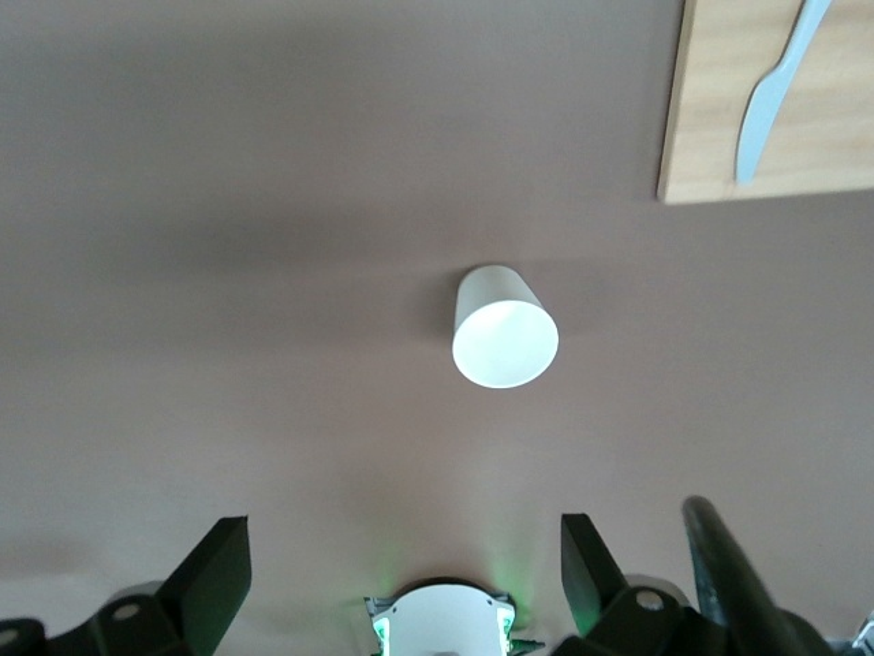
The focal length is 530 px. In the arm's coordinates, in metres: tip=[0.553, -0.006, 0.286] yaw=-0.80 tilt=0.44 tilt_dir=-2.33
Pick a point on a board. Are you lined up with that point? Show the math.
Board: at (820, 137)
Spot straight below the gripper: (413, 210)
Error right in the picture: about 0.298 m
Error up in the picture: about 0.054 m
Picture right, in the arm's axes = (cos(yaw), sin(yaw)) = (cos(-0.80), sin(-0.80)) = (0.697, -0.717)
Picture up, in the arm's axes = (-sin(yaw), cos(yaw)) = (0.717, 0.697)
Move = error right * picture right + error up * picture up = 0.298 * (0.697, -0.717) + 0.054 * (0.717, 0.697) = (0.246, -0.176) m
Target = tip + move = (0.553, -0.006) + (0.246, -0.176) = (0.799, -0.182) m
Distance to move = sqrt(0.246^2 + (-0.176)^2) = 0.302 m
Lined up (within 0.02 m)? 0.302 >= 0.02, so no
